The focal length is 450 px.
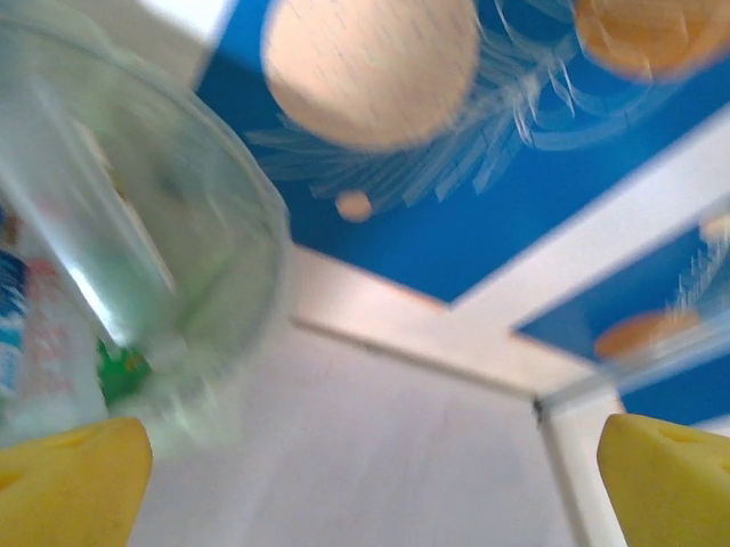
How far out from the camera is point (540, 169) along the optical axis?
45.6 centimetres

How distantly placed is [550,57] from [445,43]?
90 millimetres

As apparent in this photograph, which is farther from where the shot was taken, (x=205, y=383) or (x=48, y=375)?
(x=48, y=375)

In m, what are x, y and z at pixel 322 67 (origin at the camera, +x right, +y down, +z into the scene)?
(-0.035, -0.167, 0.362)

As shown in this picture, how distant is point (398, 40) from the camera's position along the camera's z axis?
1.145ft

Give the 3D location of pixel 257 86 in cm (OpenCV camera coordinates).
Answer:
(-9.0, -15.6, 37.2)

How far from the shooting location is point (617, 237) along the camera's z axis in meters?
0.546

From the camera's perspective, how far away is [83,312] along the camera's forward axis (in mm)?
306

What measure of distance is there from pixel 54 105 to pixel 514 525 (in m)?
0.751

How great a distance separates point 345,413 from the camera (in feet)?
1.960

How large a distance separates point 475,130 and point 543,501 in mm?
629

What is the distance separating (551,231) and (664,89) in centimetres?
18.4

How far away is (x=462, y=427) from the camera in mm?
713

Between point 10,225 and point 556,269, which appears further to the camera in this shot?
point 556,269

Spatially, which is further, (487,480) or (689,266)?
(487,480)

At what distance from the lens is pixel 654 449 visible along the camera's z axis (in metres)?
0.076

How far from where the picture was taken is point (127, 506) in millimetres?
87
